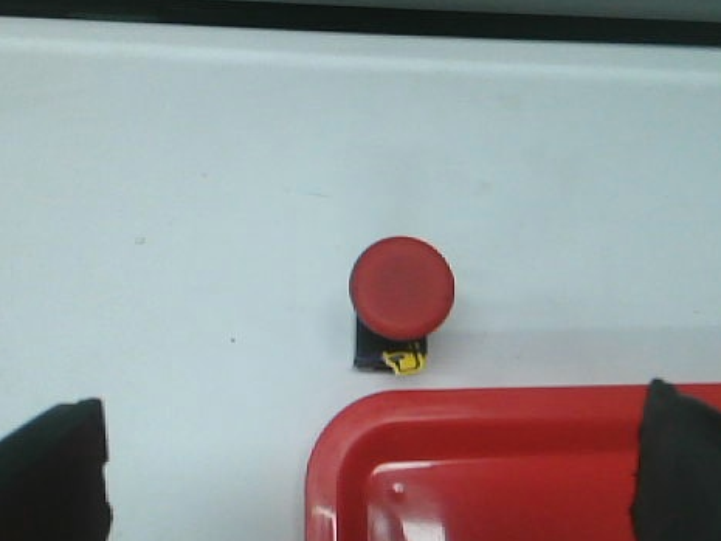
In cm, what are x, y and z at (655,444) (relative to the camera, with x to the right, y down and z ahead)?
(3.9, 2.3, 10.0)

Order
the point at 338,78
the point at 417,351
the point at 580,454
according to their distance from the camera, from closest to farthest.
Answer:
the point at 417,351, the point at 580,454, the point at 338,78

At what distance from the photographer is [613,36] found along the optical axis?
416 millimetres

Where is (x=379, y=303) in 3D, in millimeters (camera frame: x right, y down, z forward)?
(7, 12, 273)

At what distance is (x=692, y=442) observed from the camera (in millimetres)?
92

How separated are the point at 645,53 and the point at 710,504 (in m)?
0.375

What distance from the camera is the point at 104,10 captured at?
39.4 cm

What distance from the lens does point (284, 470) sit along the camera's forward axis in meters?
0.322

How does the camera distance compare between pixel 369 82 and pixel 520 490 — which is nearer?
pixel 520 490

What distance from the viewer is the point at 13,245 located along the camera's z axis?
347 millimetres

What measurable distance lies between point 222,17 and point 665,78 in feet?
0.780

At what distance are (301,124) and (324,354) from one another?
4.65 inches

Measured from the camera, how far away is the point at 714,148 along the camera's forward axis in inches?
15.64

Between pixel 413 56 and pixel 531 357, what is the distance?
169 millimetres

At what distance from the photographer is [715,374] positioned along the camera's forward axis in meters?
0.351

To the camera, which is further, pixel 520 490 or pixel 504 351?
pixel 504 351

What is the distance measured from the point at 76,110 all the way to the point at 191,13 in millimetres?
78

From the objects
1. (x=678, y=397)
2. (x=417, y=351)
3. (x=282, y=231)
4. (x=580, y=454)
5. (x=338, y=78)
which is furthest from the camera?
(x=338, y=78)

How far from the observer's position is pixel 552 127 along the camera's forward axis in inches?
15.48

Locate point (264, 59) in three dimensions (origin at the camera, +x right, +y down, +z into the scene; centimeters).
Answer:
(-4.9, -10.8, 39.2)

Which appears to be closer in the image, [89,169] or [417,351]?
[417,351]

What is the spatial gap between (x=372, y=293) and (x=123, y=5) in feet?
0.742

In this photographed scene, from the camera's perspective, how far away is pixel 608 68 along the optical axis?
409mm
